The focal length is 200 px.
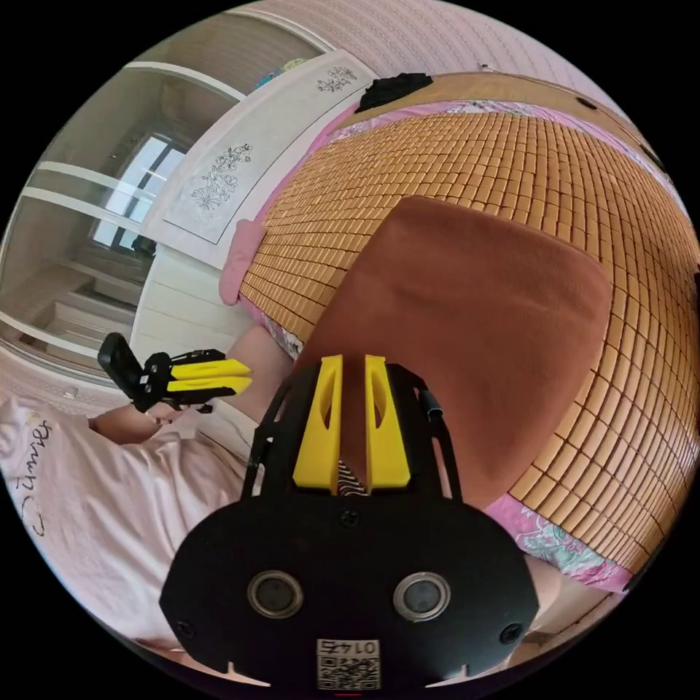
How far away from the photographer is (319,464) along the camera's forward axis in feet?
0.208

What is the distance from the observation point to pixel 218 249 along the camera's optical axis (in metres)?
0.811

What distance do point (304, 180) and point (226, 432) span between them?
34.46 inches

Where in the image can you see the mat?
(467, 160)

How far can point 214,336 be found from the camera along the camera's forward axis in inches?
46.01

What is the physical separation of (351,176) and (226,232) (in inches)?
28.48

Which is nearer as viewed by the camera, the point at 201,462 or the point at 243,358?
the point at 201,462

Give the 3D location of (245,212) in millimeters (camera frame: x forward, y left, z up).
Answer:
(783, 528, 715)

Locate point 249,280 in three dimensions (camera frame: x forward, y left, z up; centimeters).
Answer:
(61.7, 35.1, 26.1)

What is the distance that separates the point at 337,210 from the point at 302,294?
0.770 feet

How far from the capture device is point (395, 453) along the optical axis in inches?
2.62

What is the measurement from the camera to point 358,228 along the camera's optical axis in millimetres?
353

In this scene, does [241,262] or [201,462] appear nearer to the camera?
[201,462]

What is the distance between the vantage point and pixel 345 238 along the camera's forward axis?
0.365 m

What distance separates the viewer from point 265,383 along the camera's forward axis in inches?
16.41

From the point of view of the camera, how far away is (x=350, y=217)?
37.7cm

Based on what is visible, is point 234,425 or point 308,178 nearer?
point 234,425

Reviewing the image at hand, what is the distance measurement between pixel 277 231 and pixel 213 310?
2.632 feet
